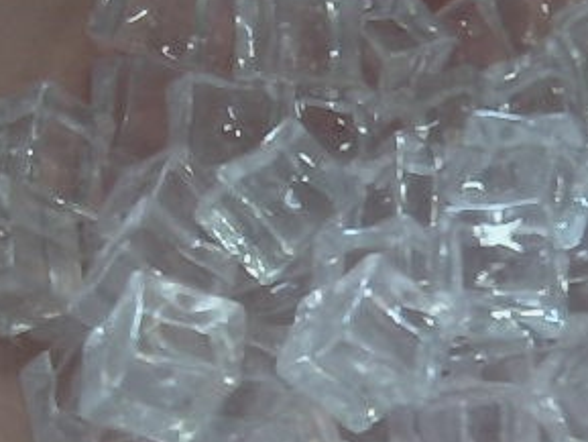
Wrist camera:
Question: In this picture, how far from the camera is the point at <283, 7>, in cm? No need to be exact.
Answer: 22 cm

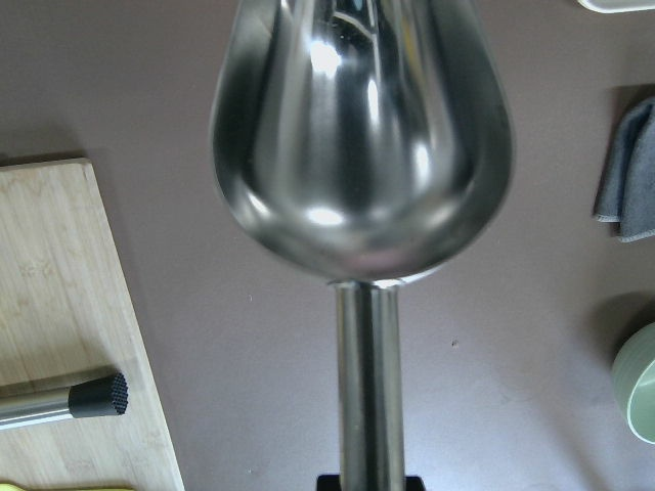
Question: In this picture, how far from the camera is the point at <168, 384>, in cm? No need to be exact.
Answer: 41 cm

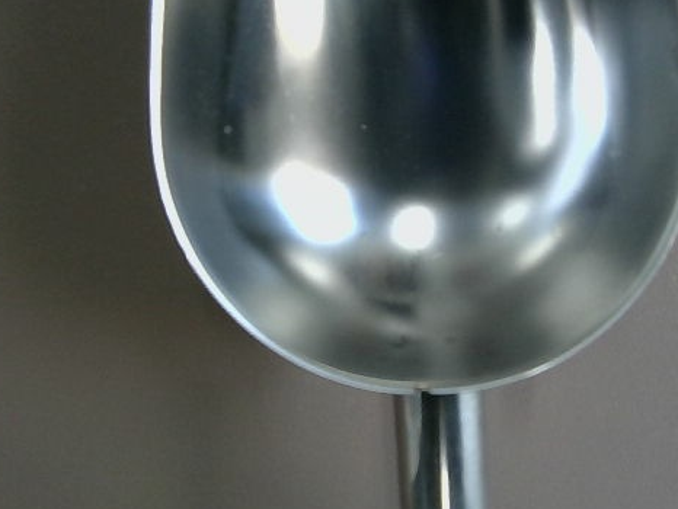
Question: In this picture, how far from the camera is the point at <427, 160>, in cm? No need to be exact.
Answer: 14 cm

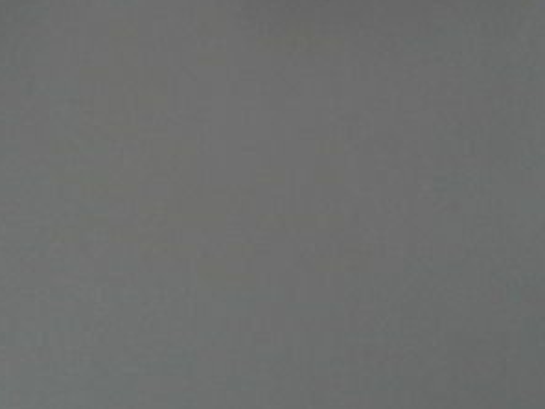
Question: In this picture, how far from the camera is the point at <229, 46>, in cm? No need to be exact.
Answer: 31 cm

